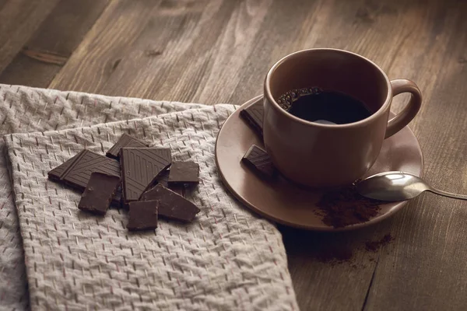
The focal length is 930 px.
### Estimate the physical length of the cup rim at pixel (318, 124) from the picture.
[A] 34 cm
[B] 17 cm
[C] 68 cm
[D] 8 cm
D

### Decide: the broken chocolate shard at pixel (84, 169) or the brown saucer, larger in actual size.
[A] the broken chocolate shard
[B] the brown saucer
B

### Looking at the picture, what's the actual width of the brown coffee cup?
[A] 2 cm
[B] 1 cm
[C] 9 cm
[D] 4 cm
C

### Where along the depth axis is the brown coffee cup, counting from the camera?
[A] 121 cm
[B] 489 cm
[C] 243 cm
[D] 60 cm
D

